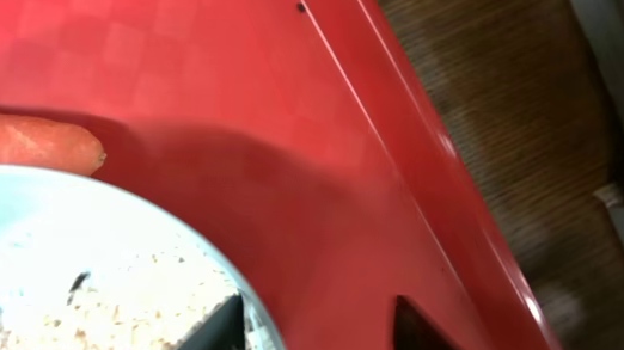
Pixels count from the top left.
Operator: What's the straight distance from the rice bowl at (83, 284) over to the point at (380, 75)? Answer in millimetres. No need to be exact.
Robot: 109 mm
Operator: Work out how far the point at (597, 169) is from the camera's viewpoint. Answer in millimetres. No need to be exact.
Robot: 141 mm
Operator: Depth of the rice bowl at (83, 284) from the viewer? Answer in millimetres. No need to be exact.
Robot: 114 mm
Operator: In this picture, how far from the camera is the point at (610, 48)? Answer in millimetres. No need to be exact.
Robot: 133 mm
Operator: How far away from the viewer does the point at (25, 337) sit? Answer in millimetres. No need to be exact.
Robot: 113 mm
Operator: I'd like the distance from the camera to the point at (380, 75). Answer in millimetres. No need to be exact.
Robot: 120 mm
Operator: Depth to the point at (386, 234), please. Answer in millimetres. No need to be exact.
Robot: 132 mm
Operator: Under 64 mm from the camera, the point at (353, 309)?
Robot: nope
